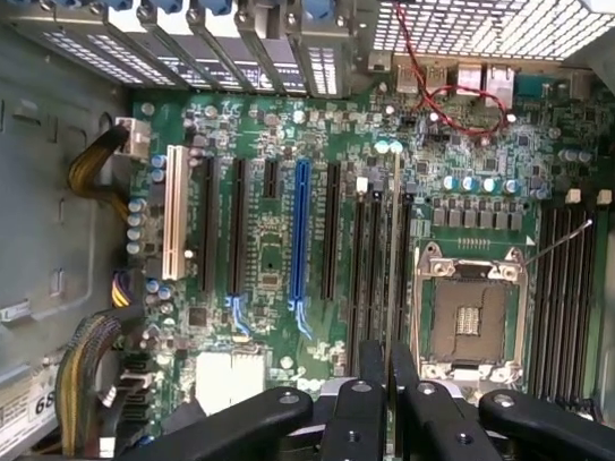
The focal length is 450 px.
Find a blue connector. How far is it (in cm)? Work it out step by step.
Position in the image: (300, 211)
Opposite edges: (299, 160), (299, 329)
Size in the image = 329 - 160 = 169 px
Actual size ≈ 10.7 cm
Distance from the camera = focal length × actual size / size in the image = 450 × 10.7 / 169 = 28.5 cm
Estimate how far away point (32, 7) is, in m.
0.181
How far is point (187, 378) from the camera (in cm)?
29.8
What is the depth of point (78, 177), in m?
0.225
